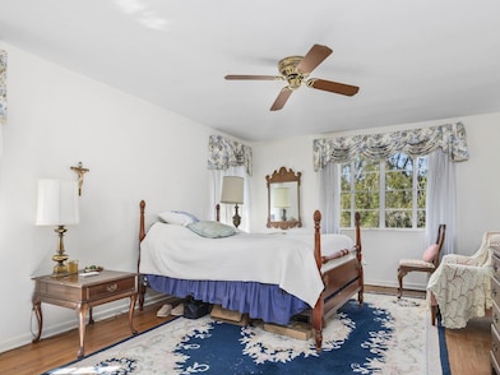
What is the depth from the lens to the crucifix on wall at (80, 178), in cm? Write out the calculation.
Edge pixels: (72, 165), (81, 195)
Actual span parallel to the image plane ≈ 30.5 cm
Apparent span = √((81 - 72)² + (195 - 165)²) = 31 px
Focal length ≈ 340 px
Distance from the camera = focal length × actual span / apparent span = 340 × 30.5 / 31 = 334.5 cm
